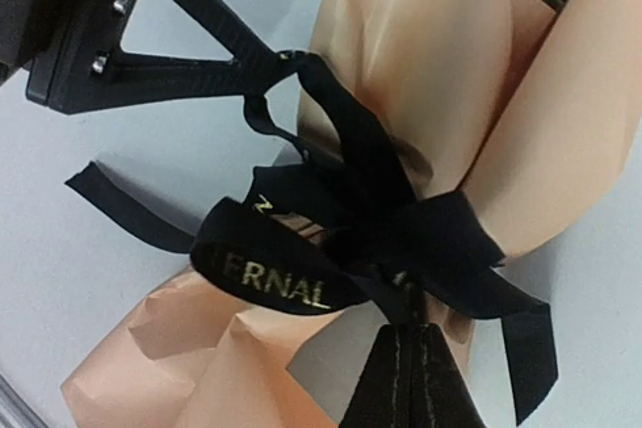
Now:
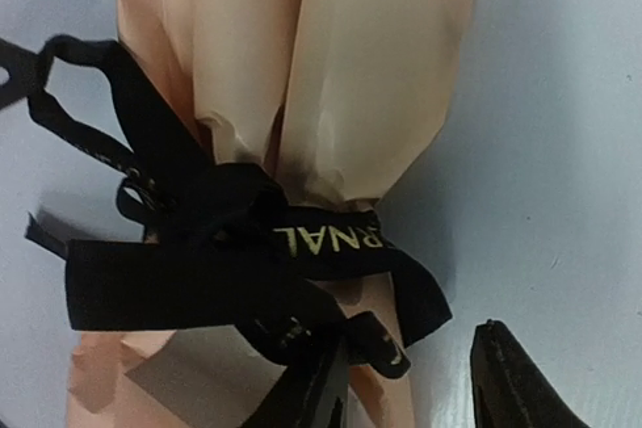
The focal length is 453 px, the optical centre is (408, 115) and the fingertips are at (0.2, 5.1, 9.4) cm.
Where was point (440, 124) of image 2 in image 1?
[571, 223]
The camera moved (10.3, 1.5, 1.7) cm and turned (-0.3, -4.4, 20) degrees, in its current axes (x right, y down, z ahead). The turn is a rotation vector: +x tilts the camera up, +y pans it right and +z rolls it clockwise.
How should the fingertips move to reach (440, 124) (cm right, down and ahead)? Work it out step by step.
Match in image 1: (571, 223)
Lens distortion: too large to triangulate
Estimated depth ≈ 16.7 cm
Right of the camera = (x - centre x) × depth / focal length = (440 - 408) × 16.7 / 453 = 1.2 cm
Down from the camera = (y - centre y) × depth / focal length = (124 - 115) × 16.7 / 453 = 0.3 cm
From the fingertips = (right, down, depth) - fingertips = (1.2, 0.3, 16.7) - (0.2, 5.1, 9.4) = (1.0, -4.8, 7.3) cm
Between the fingers? no
